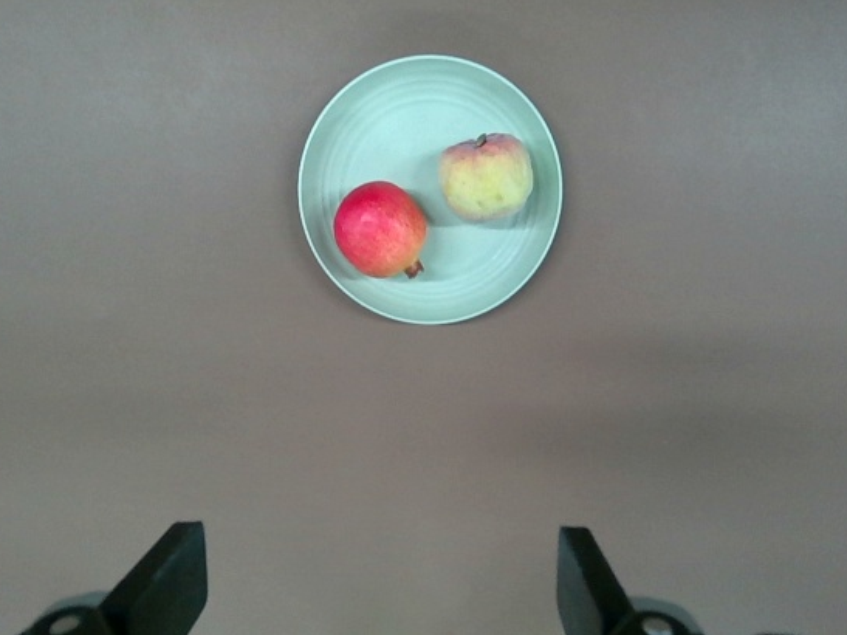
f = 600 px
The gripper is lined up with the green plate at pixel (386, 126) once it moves 0.02 m to the left and 0.19 m up.
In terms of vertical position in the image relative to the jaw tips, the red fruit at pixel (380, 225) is further up.
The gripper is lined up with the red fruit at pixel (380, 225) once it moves 0.02 m to the left and 0.10 m up.
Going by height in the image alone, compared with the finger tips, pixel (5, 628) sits lower.
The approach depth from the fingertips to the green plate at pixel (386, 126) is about 0.38 m.
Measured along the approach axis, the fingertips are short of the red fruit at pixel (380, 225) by 0.32 m.
